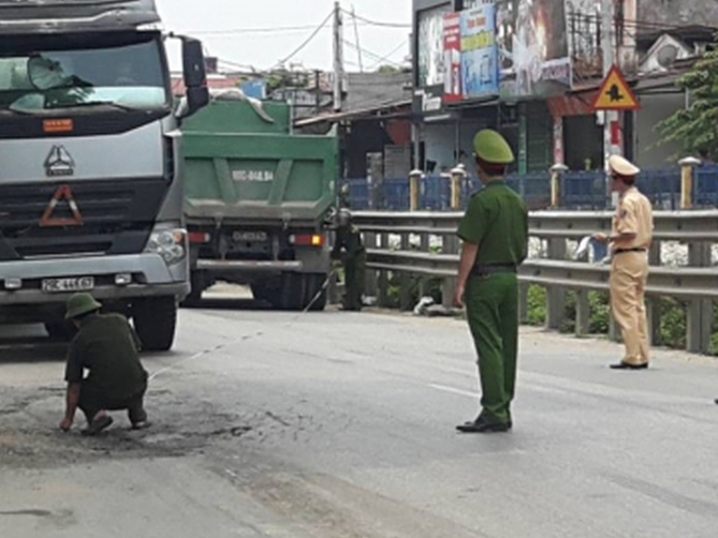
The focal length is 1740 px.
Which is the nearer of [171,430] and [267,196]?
[171,430]

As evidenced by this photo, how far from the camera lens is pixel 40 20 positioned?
15.1m

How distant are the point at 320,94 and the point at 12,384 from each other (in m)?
62.8

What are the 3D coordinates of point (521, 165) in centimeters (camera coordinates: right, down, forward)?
(524, -335, 5627)

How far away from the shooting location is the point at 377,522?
7.93 metres

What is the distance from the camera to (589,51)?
50.4m

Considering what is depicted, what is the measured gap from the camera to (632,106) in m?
23.9

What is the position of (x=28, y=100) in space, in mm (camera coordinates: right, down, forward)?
(-2901, -1483, 15204)

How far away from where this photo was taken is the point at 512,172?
175ft

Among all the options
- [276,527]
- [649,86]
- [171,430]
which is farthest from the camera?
[649,86]

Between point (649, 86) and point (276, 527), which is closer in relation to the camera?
point (276, 527)

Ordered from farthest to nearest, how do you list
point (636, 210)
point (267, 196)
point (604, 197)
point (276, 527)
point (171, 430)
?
1. point (604, 197)
2. point (267, 196)
3. point (636, 210)
4. point (171, 430)
5. point (276, 527)

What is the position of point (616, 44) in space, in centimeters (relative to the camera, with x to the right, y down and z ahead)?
(747, -652, 5054)

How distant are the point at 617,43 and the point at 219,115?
88.2ft

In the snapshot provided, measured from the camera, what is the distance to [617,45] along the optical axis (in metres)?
50.7

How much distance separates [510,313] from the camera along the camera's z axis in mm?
11024

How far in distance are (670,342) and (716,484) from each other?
902 cm

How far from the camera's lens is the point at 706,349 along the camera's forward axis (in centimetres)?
1665

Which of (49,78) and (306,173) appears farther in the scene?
(306,173)

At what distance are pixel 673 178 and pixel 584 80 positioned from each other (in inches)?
880

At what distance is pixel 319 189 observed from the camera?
24.9 m

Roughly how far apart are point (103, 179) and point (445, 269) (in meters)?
8.79

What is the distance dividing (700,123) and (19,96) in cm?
2796
